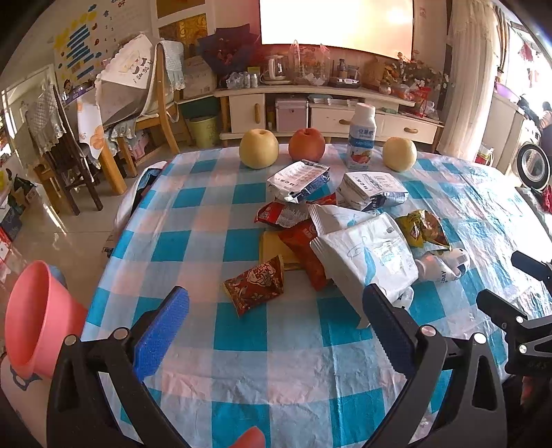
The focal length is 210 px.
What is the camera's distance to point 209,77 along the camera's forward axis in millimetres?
1175

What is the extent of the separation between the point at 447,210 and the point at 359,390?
0.359 metres

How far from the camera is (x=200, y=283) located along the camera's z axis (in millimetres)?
239

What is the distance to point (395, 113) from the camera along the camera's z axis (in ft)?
4.033

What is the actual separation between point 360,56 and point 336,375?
6.084 feet

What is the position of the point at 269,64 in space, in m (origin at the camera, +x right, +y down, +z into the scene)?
(-0.050, -1.043, 1.060)

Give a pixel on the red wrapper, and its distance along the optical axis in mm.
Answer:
(257, 288), 212 mm

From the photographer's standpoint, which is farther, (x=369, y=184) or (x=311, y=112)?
(x=311, y=112)

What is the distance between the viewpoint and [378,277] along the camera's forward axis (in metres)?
0.173

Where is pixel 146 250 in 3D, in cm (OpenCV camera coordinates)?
(-19.5, 3.3, 27.3)

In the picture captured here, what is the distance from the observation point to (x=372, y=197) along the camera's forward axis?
10.59 inches

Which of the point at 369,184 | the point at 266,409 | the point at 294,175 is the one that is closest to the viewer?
the point at 266,409

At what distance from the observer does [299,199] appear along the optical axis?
0.951 ft

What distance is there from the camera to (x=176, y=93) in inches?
47.38

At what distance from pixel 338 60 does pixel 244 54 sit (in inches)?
27.75

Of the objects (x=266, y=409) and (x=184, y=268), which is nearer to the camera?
(x=266, y=409)

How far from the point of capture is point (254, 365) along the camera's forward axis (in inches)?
6.84

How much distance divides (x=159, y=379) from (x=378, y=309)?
21.9 centimetres
